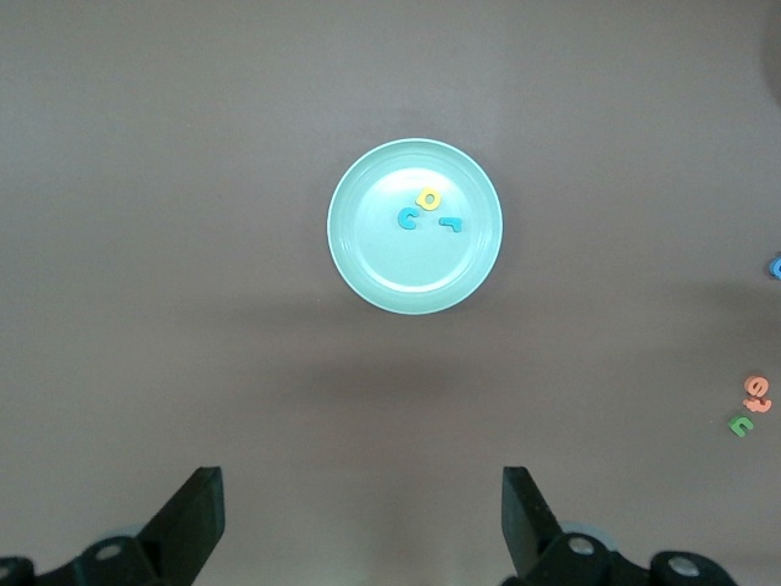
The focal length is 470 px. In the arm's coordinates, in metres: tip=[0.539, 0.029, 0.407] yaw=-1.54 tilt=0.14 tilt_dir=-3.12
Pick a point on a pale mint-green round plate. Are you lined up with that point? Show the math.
Pale mint-green round plate: pixel (416, 213)
Where the gripper would land: (385, 273)
Offset right in the image ≈ 0.037 m
Offset up in the image ≈ 0.070 m
Image right, in the arm's axes = (cos(yaw), sin(yaw)) = (cos(-1.54), sin(-1.54)) = (0.031, -1.000)
Image up, in the arm's axes = (-sin(yaw), cos(yaw)) = (1.000, 0.031)
Move = offset right · image right + offset up · image up = 0.037 · (0.031, -1.000) + 0.070 · (1.000, 0.031) = (0.071, -0.035) m
New position = tip + move = (0.539, 0.029) + (0.071, -0.035) = (0.610, -0.006) m
Distance to move = √(0.071² + (-0.035)²) = 0.079 m
Lined up (within 0.02 m)? 0.079 ≥ 0.02, so no
